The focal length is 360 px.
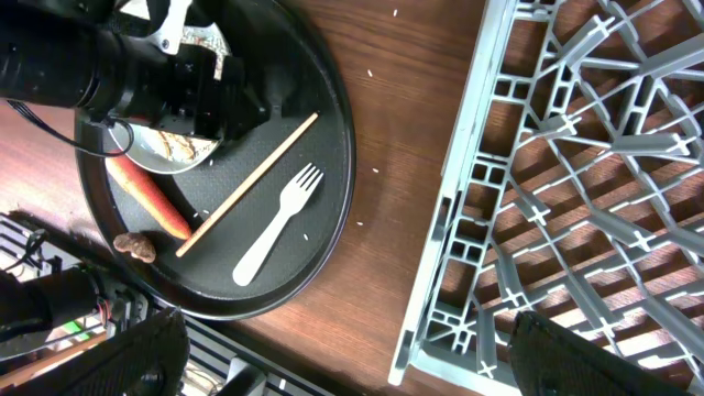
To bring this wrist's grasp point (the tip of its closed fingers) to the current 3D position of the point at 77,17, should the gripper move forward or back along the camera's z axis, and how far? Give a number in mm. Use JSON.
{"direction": "forward", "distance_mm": 89}

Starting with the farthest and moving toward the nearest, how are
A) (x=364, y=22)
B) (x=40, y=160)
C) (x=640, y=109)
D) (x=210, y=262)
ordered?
(x=40, y=160)
(x=210, y=262)
(x=364, y=22)
(x=640, y=109)

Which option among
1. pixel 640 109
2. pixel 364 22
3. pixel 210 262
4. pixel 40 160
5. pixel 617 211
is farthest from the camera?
pixel 40 160

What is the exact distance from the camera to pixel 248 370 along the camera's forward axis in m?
0.389

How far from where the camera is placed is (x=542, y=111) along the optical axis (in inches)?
10.82

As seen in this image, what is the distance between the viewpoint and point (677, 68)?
0.232 meters

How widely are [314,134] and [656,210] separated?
0.283 m

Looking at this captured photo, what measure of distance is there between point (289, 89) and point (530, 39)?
0.700 ft

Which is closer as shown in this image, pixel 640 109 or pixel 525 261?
pixel 640 109

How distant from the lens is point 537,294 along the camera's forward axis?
282mm

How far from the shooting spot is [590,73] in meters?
0.262

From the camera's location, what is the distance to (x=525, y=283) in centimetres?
30.4

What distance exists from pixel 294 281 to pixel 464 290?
0.169m

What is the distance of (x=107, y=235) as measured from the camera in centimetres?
44.8

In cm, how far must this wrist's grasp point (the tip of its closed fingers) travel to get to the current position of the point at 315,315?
30.1

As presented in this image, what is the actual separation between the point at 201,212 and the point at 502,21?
34.9 centimetres

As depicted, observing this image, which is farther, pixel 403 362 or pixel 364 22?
pixel 364 22

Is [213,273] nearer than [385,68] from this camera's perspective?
No

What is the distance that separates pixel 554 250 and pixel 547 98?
0.117 metres

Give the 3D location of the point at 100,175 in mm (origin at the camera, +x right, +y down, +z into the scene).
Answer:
(-315, -28, 450)

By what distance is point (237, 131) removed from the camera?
29.9 cm

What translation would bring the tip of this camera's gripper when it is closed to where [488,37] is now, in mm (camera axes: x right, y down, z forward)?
(79, -124, 104)

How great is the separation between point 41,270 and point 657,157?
0.705 metres

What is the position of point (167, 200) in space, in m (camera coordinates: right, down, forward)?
(-0.212, 0.004, 0.417)

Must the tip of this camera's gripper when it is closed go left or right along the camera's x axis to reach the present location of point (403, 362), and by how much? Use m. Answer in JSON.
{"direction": "right", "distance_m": 0.038}

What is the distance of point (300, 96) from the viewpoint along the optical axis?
34.7 cm

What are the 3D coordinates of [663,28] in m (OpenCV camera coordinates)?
(0.220, -0.118, 0.248)
